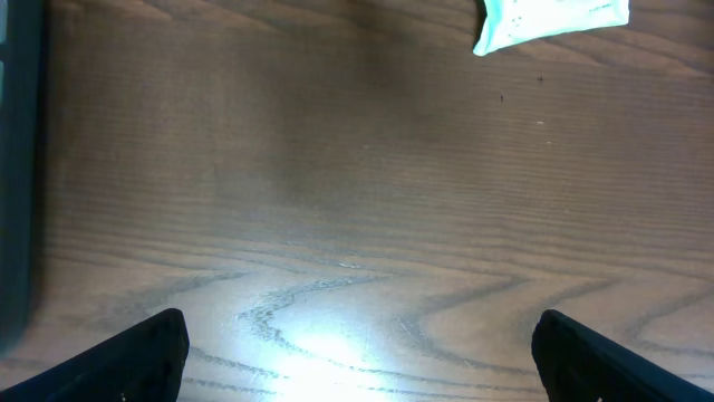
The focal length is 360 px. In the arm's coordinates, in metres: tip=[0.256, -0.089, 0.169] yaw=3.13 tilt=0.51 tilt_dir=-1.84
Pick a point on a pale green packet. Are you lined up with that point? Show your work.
Pale green packet: pixel (521, 20)
Where the gripper would land: (324, 254)
Offset right in the image ~ 0.155 m
Offset up in the image ~ 0.188 m
Image right, in the arm's axes = (cos(yaw), sin(yaw)) = (cos(3.13), sin(3.13)) = (-1.000, 0.012)
Image up, in the arm's axes = (-sin(yaw), cos(yaw)) = (-0.012, -1.000)
Move = offset right * image right + offset up * image up = 0.155 * (-1.000, 0.012) + 0.188 * (-0.012, -1.000) = (-0.157, -0.186) m
Goal = tip + move = (0.256, -0.089) + (-0.157, -0.186) = (0.099, -0.275) m
Length of the move = sqrt((-0.157)**2 + (-0.186)**2) = 0.243 m
Lined up (within 0.02 m)? 0.243 >= 0.02, so no
